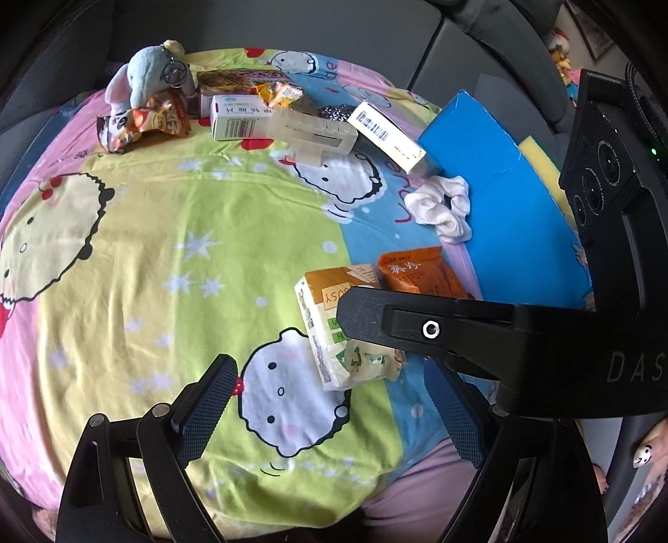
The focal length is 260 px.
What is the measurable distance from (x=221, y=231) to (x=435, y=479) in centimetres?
26.3

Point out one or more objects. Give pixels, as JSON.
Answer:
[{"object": "fingernail", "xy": [645, 453]}]

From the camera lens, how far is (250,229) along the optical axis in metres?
0.180

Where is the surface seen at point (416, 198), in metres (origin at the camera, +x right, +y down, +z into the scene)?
(0.088, -0.091, 0.247)

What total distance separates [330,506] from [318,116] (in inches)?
13.63

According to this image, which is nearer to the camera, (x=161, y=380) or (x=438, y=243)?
(x=161, y=380)

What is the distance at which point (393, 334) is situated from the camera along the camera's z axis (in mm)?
81

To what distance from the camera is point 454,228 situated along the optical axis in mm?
228

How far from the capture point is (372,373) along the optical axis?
0.137 m

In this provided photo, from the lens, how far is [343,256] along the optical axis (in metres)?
0.199

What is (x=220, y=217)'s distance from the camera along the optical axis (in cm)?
17.5

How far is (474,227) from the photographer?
0.866 ft

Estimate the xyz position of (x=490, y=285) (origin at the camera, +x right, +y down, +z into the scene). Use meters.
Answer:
(0.173, -0.001, 0.245)

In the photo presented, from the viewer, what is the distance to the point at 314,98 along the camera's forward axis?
32.1 cm

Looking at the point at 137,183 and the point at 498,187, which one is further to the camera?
the point at 498,187

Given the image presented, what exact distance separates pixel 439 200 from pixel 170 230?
252 millimetres

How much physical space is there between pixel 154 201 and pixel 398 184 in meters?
0.251

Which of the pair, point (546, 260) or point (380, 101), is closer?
point (546, 260)
